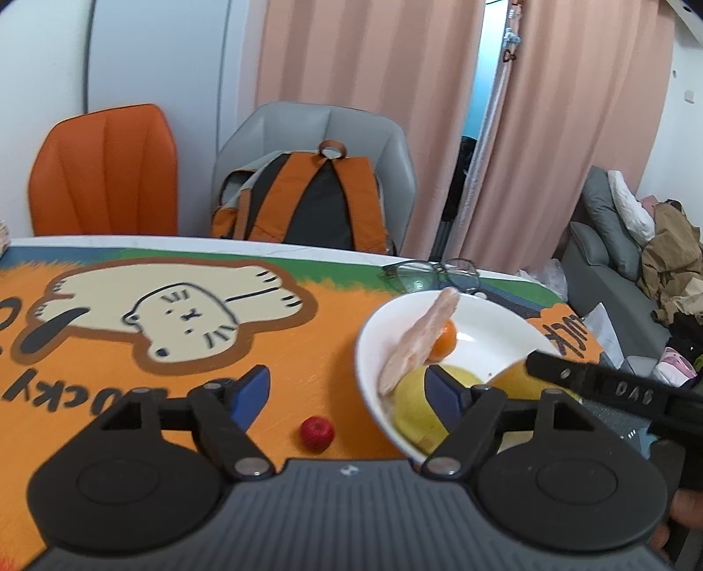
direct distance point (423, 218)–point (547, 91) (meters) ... 0.95
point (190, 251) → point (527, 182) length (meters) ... 1.63
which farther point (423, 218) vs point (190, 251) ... point (423, 218)
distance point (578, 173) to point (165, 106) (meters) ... 2.01
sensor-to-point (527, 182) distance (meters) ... 1.44
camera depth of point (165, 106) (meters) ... 0.73
